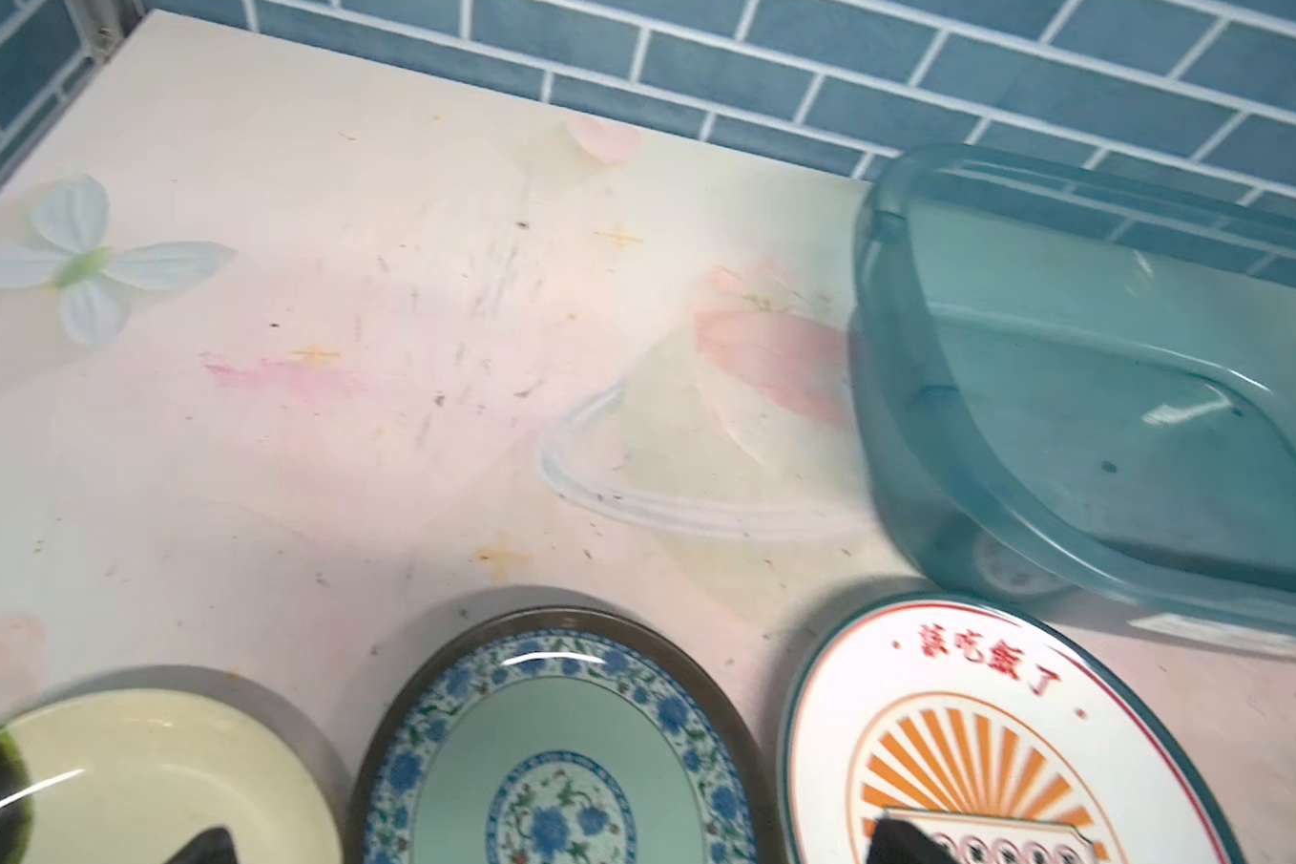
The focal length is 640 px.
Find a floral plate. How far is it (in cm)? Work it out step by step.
Position in the image: (565, 823)
Opposite edges: (352, 804), (772, 804)
Apparent span = 772 - 352 = 420 px
True span ~ 15.3 cm
Depth = focal length * true span / apparent span = 640 * 15.3 / 420 = 23.3 cm
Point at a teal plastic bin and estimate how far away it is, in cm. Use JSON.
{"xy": [1176, 393], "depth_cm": 41.2}
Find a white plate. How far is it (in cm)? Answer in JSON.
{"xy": [959, 724], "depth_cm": 28.0}
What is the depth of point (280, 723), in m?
0.24
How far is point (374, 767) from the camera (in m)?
0.22
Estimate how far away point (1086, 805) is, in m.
0.27
